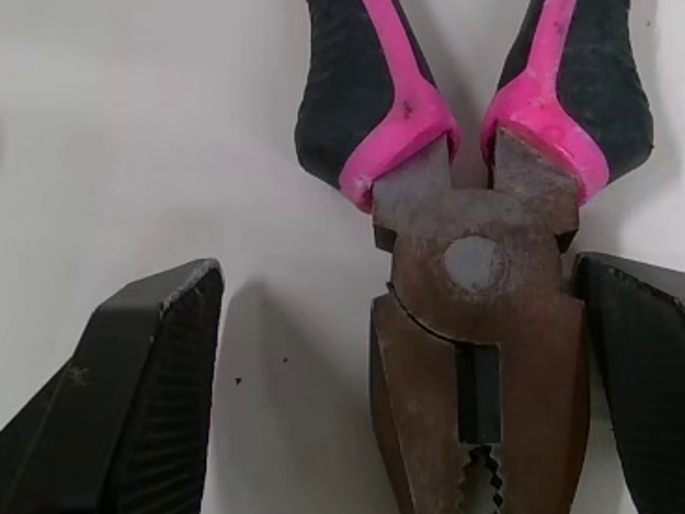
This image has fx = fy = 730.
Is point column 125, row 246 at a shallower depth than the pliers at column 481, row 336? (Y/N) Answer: N
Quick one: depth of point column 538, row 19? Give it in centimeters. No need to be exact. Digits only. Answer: 11
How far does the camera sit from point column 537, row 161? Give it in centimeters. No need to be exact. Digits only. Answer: 10
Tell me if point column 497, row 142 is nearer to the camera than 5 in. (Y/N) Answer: Y
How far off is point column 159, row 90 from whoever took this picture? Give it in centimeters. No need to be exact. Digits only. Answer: 12
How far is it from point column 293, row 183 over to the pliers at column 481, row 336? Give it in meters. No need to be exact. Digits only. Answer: 0.04
